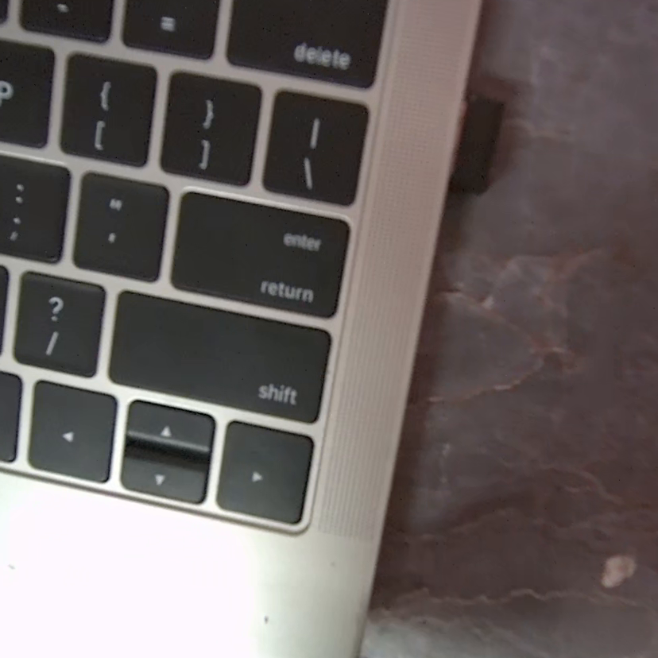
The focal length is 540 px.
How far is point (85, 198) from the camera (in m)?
0.092
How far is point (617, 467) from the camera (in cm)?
10.5
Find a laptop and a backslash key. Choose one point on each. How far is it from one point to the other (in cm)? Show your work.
Laptop: at (90, 626), depth ≈ 10.4 cm
Backslash key: at (313, 153), depth ≈ 9.0 cm
Difference across the image ≈ 9.2 cm
Depth difference = 10.4 - 9.0 = 1.4 cm
Straight-line distance = √(difference across the image² + depth difference²) = √(9.2² + 1.4²) = 9.3 cm
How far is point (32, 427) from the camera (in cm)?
9.8
